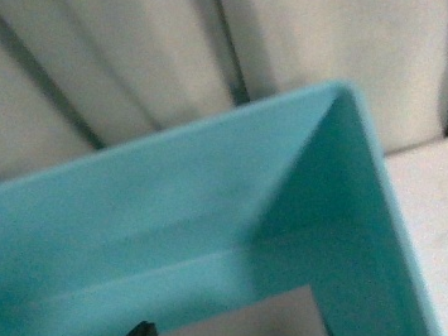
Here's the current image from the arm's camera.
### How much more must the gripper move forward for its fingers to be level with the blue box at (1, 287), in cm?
17.9 centimeters.

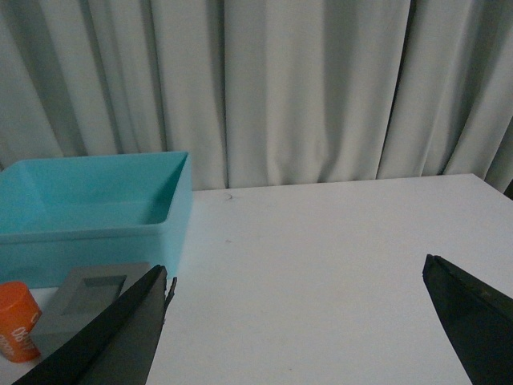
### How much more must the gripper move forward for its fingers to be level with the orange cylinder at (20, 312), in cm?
14.8 centimeters.

